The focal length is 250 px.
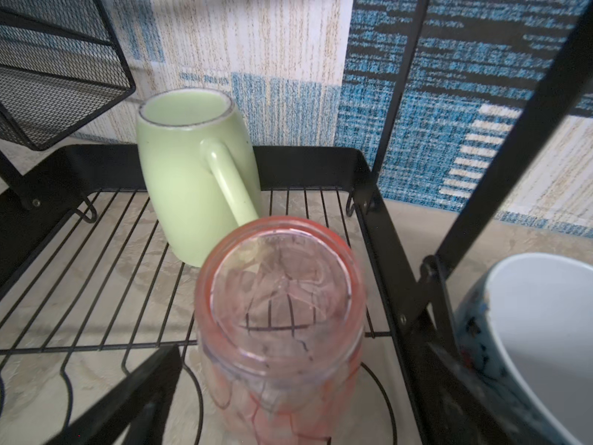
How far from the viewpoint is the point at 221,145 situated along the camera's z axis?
0.147 m

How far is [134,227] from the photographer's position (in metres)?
0.250

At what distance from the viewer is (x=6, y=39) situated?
31.3cm

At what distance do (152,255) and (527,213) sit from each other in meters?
0.425

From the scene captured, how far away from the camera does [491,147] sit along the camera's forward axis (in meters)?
0.270

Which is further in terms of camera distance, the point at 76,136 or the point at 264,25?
the point at 76,136

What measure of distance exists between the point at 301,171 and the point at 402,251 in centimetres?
13.1

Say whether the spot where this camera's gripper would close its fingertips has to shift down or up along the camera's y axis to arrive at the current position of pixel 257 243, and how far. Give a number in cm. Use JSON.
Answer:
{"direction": "up", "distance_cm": 4.2}

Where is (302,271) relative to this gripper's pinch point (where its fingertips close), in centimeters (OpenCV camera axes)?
(0.1, -3.1, 0.6)

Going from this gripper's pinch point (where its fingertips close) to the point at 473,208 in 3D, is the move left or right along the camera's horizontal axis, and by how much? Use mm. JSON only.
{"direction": "right", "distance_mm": 65}

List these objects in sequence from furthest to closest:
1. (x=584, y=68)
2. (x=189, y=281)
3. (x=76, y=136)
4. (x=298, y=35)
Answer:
(x=76, y=136)
(x=298, y=35)
(x=189, y=281)
(x=584, y=68)

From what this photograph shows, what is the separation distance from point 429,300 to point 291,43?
0.258 m

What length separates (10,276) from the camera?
18.5 centimetres

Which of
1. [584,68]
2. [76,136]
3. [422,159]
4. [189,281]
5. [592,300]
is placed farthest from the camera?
[76,136]

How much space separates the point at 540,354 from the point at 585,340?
0.021 metres

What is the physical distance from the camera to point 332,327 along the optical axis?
0.088 meters

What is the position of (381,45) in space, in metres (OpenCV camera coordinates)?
(0.082, -0.160, 0.239)

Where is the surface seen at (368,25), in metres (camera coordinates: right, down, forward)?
(0.068, -0.173, 0.233)

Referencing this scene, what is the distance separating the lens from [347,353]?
8.6 centimetres

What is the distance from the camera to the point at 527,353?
0.140 meters

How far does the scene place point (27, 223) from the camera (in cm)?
19.8

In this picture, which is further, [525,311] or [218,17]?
[218,17]

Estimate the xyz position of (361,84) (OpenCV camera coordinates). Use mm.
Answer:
(70, -137, 265)

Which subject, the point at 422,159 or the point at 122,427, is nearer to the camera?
the point at 122,427

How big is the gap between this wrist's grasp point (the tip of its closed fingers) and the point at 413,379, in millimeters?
94

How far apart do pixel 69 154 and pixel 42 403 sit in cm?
18.6

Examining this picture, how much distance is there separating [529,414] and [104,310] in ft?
0.842
